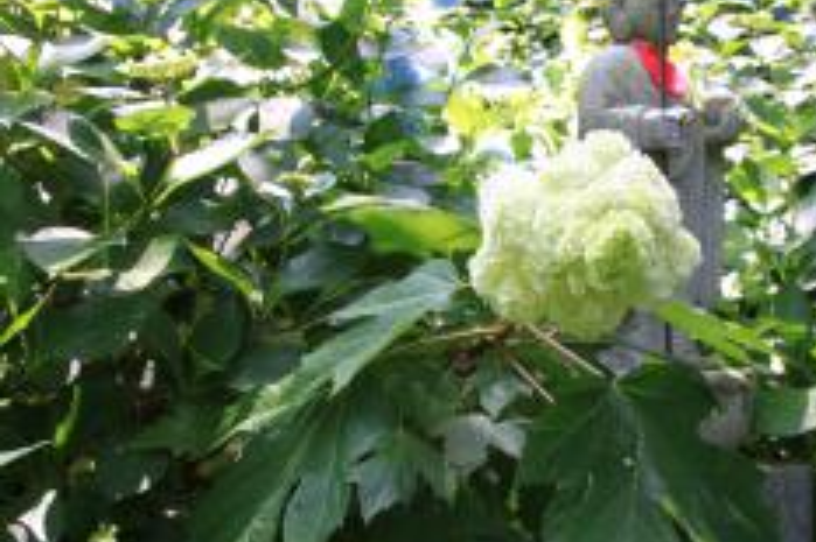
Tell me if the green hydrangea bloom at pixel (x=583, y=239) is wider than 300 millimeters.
No
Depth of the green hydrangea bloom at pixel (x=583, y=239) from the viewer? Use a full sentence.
From the viewpoint of this photo, the green hydrangea bloom at pixel (x=583, y=239) is 1468 millimeters away.
